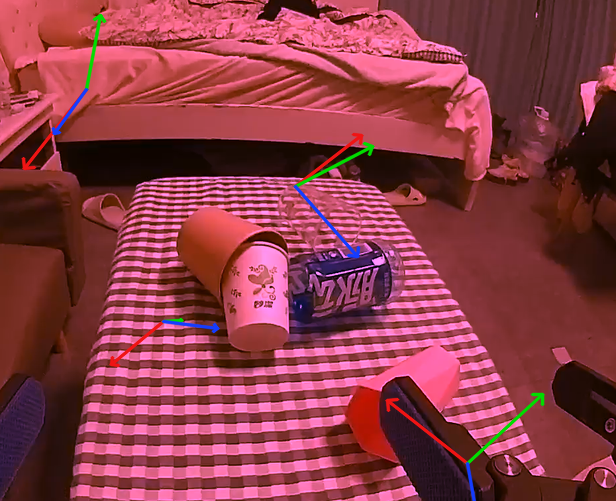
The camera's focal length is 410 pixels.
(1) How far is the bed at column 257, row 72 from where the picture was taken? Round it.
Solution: 1.4 m
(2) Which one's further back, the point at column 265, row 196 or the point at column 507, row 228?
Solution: The point at column 507, row 228
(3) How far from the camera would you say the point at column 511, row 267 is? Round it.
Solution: 1.6 m
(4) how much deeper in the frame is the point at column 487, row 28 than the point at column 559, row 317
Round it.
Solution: 1.5 m
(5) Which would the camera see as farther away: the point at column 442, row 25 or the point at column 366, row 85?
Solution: The point at column 442, row 25
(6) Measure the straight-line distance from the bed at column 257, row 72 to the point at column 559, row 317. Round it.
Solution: 1.5 m
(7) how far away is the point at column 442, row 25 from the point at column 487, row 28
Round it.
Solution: 0.5 m
